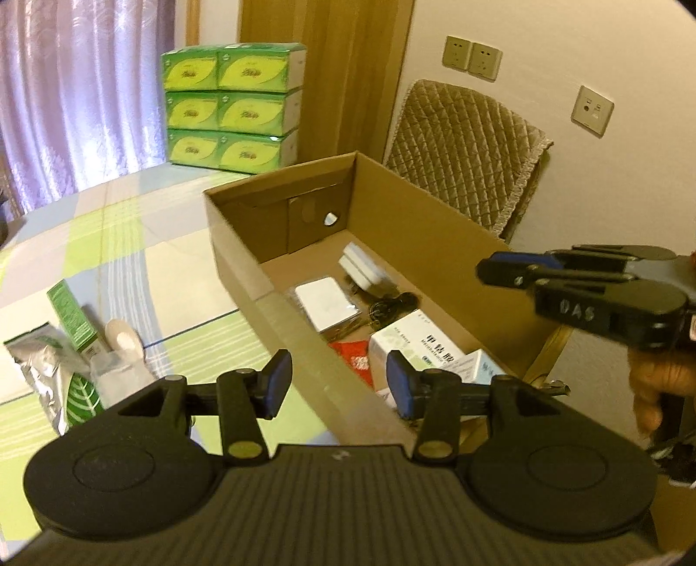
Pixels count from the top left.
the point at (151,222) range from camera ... 46 centimeters
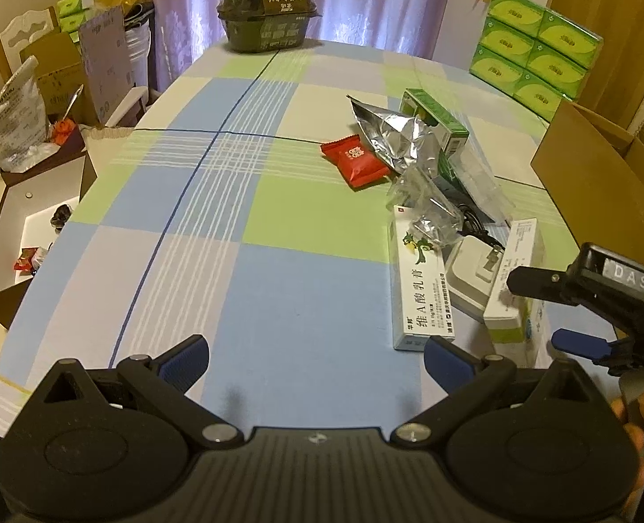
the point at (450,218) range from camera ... 25 centimeters
